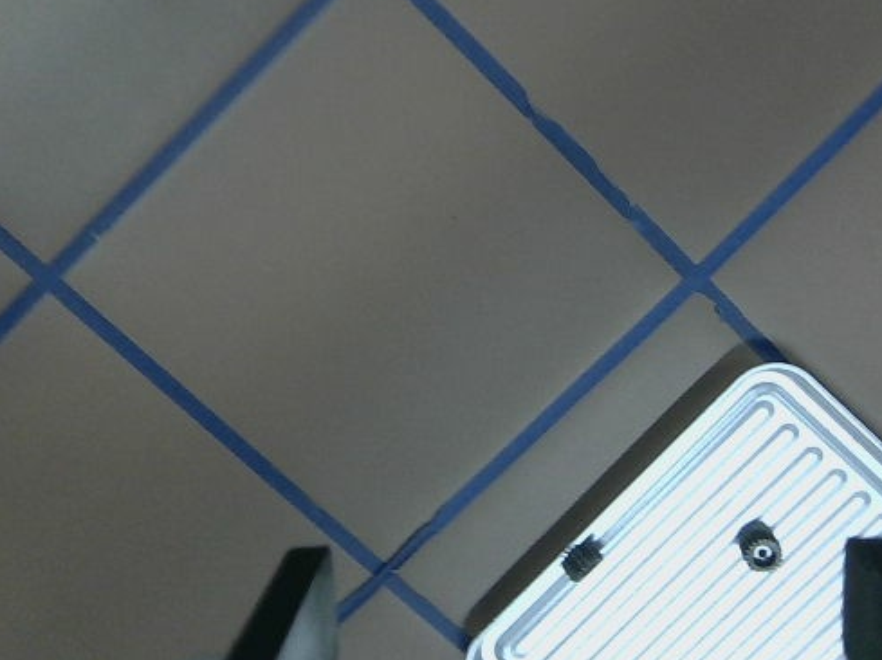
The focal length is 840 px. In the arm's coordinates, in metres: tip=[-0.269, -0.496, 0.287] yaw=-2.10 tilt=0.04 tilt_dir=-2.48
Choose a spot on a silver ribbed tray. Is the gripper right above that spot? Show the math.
Silver ribbed tray: at (671, 612)
Where the gripper would land: (522, 300)
Error right in the picture: about 0.081 m
Error up in the picture: about -0.183 m
Picture right, in the arm's axes = (cos(yaw), sin(yaw)) = (cos(-2.10), sin(-2.10)) = (-0.505, -0.863)
Picture up, in the arm's axes = (-sin(yaw), cos(yaw)) = (0.863, -0.505)
Move = error right * picture right + error up * picture up = 0.081 * (-0.505, -0.863) + (-0.183) * (0.863, -0.505) = (-0.199, 0.023) m
Target = tip + move = (-0.269, -0.496) + (-0.199, 0.023) = (-0.468, -0.473) m
Length of the move = sqrt((-0.199)^2 + 0.023^2) = 0.200 m
Lined up (within 0.02 m)? 0.200 >= 0.02, so no
